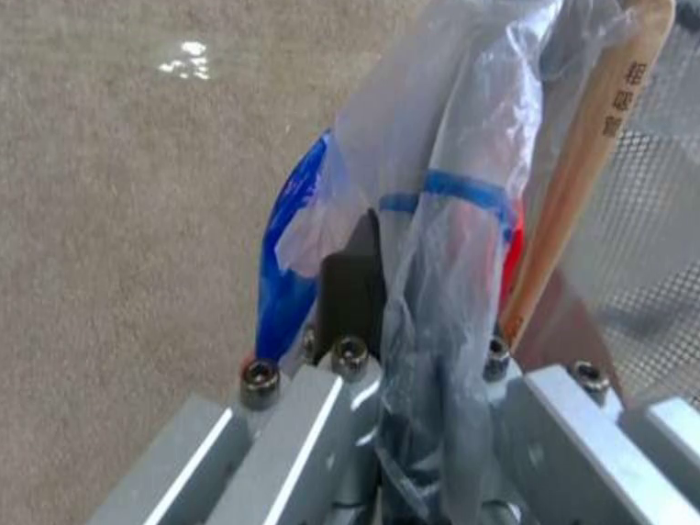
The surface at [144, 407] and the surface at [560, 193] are 354mm apart.
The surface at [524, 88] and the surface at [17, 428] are 393mm apart.
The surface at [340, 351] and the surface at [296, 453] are 27mm apart.
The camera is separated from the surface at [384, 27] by 604mm.
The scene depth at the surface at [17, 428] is 336mm.
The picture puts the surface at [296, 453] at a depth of 72mm.
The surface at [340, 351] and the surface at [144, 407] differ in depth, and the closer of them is the surface at [340, 351].
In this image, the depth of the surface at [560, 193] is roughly 141mm.
